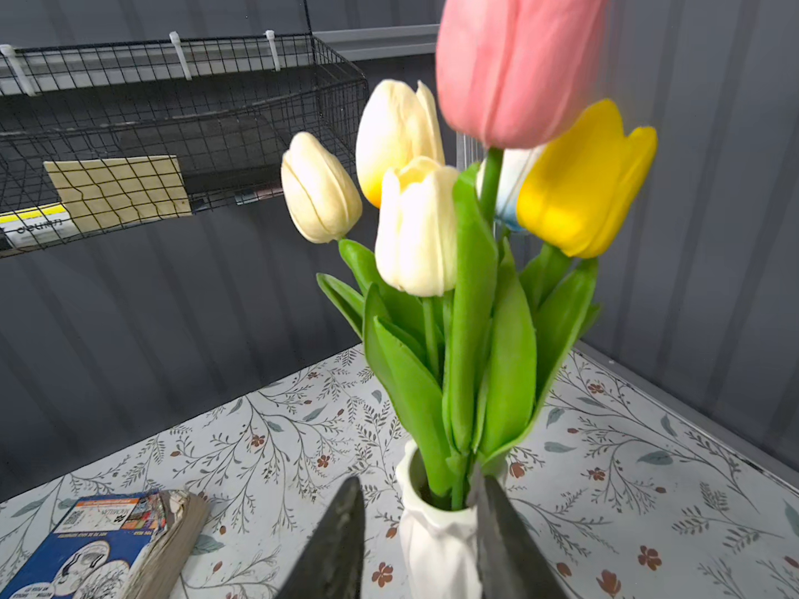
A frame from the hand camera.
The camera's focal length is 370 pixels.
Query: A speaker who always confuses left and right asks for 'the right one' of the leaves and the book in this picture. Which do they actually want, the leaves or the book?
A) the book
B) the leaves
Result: A
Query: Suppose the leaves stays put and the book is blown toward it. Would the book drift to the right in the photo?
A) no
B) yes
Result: B
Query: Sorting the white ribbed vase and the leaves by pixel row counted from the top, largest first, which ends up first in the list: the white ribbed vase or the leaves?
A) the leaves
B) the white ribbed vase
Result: B
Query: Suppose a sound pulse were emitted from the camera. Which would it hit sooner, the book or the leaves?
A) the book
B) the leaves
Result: B
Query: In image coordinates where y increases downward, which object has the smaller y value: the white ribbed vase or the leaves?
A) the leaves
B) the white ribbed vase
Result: A
